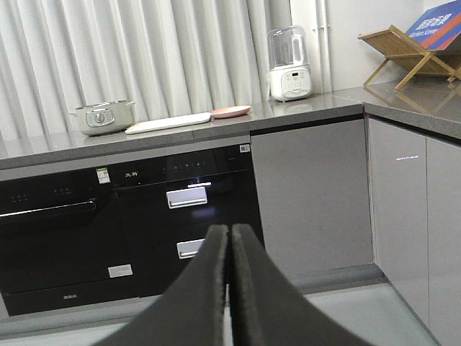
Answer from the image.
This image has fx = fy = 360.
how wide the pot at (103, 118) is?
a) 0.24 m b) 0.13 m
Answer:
b
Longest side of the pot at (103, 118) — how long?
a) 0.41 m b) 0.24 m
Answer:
b
